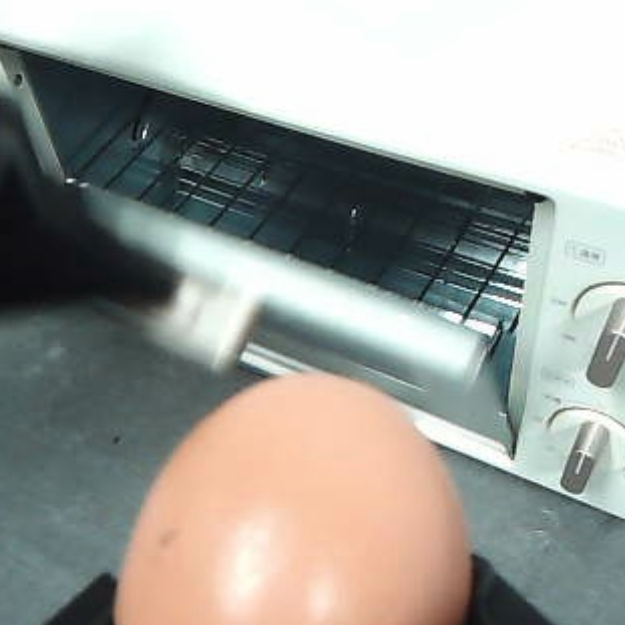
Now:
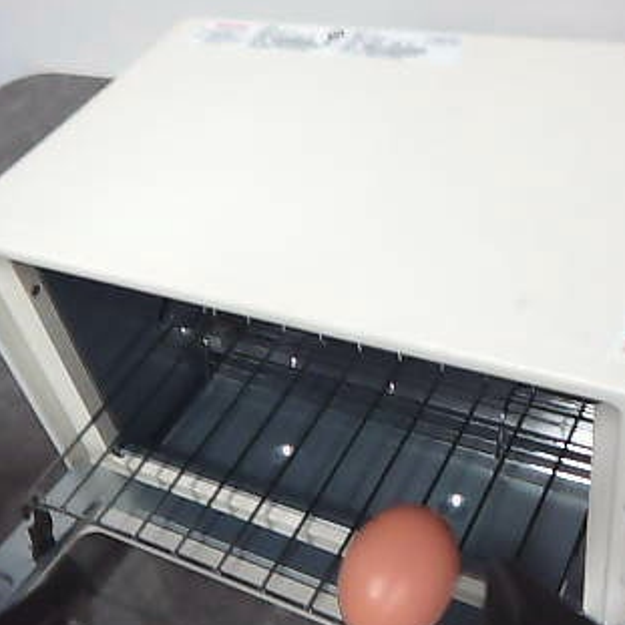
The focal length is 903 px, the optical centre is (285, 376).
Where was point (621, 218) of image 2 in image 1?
[580, 37]
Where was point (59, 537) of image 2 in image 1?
hidden
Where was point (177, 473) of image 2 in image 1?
hidden
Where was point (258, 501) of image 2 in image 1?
hidden
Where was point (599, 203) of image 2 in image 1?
[562, 24]
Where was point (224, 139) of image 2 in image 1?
out of view
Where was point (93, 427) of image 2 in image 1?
hidden
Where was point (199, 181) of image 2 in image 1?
out of view
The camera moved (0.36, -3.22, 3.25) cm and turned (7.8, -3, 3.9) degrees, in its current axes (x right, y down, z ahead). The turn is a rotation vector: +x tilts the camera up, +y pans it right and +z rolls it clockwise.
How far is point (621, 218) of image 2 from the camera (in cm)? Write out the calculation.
Same point in image 1: (580, 37)
Lens distortion: small
With the camera's turn undone = (580, 37) rotated by (-7.8, 3, -3.9) degrees = (600, 147)
Parallax in y = 147 − 218 = -71 px
Pixels from centre = 147 − 376 = -229 px
Depth = (focal length × move down − pixels from centre × move ahead) ÷ parallax = (903 × (-3.22) − (-229) × 3.25) ÷ (-71) = (-2907.66 − (-744.25)) ÷ (-71) = -2163.41 ÷ (-71) = 30.5 cm
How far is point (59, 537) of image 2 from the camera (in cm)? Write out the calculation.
Same point in image 1: hidden, so can't triangulate
Depth ≈ 51.8 cm
